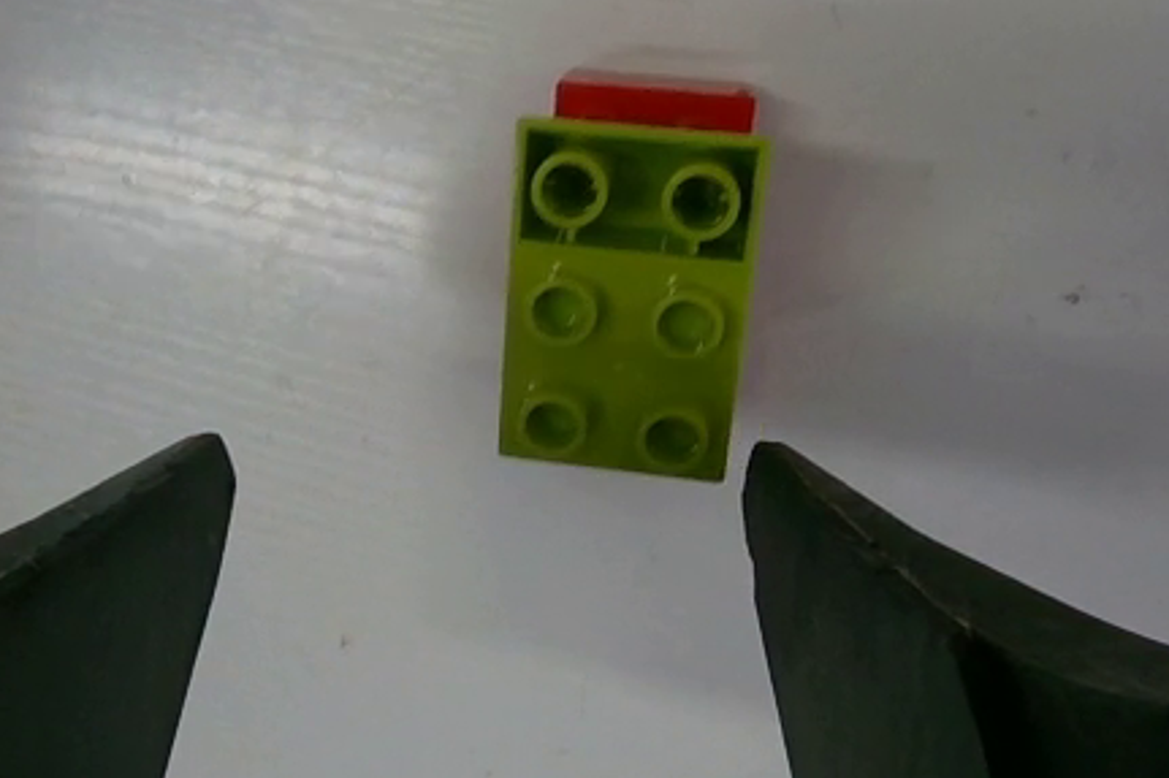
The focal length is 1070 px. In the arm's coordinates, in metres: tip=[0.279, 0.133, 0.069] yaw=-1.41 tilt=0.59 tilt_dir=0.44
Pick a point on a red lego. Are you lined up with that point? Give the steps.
Red lego: pixel (603, 98)
Going straight down, the gripper lands at: (488, 452)
Gap right in the picture ~ 0.012 m
Gap up in the picture ~ 0.047 m
Picture right, in the arm's axes = (cos(yaw), sin(yaw)) = (cos(-1.41), sin(-1.41)) = (0.160, -0.987)
Picture up, in the arm's axes = (-sin(yaw), cos(yaw)) = (0.987, 0.160)
Move = gap right * picture right + gap up * picture up = 0.012 * (0.160, -0.987) + 0.047 * (0.987, 0.160) = (0.048, -0.004) m
Goal = tip + move = (0.279, 0.133) + (0.048, -0.004) = (0.327, 0.129) m
Length of the move = sqrt(0.048**2 + (-0.004)**2) = 0.048 m
Lined up (within 0.02 m)? 0.048 >= 0.02, so no
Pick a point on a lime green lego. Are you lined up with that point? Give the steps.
Lime green lego: pixel (636, 220)
Going straight down, the gripper lands at: (488, 452)
Gap right in the picture ~ 0.020 m
Gap up in the picture ~ 0.033 m
Picture right, in the arm's axes = (cos(yaw), sin(yaw)) = (cos(-1.41), sin(-1.41)) = (0.160, -0.987)
Picture up, in the arm's axes = (-sin(yaw), cos(yaw)) = (0.987, 0.160)
Move = gap right * picture right + gap up * picture up = 0.020 * (0.160, -0.987) + 0.033 * (0.987, 0.160) = (0.036, -0.014) m
Goal = tip + move = (0.279, 0.133) + (0.036, -0.014) = (0.315, 0.119) m
Length of the move = sqrt(0.036**2 + (-0.014)**2) = 0.039 m
Lined up (within 0.02 m)? 0.039 >= 0.02, so no
